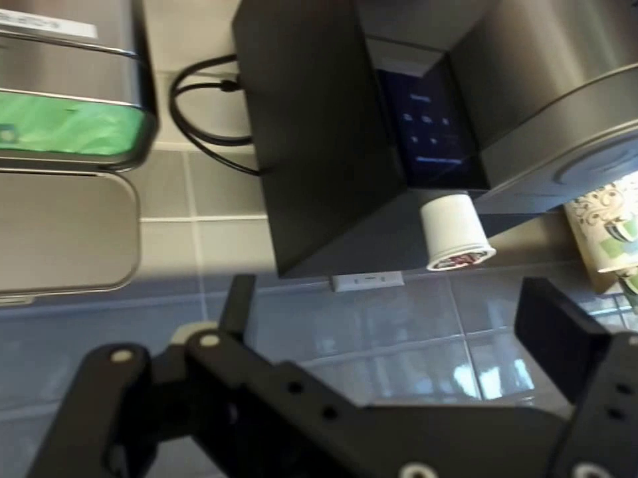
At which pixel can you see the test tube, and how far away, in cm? I can't spot any test tube.
What's the depth to point column 587, row 76? Measure in cm. Round it. It's about 32 cm away.
Depth to point column 503, row 149, please. Measure in cm. Round it. Around 36 cm.
